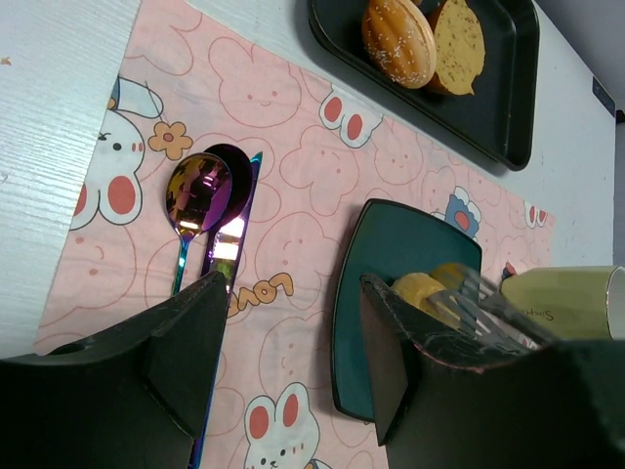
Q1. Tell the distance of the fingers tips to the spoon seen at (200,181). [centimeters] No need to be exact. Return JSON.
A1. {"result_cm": 11}

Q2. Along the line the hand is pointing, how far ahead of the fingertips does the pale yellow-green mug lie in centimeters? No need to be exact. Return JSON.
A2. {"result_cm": 11}

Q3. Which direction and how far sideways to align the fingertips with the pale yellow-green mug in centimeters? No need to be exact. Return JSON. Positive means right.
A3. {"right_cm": 27}

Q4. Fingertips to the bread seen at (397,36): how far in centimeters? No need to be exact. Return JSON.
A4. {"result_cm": 25}

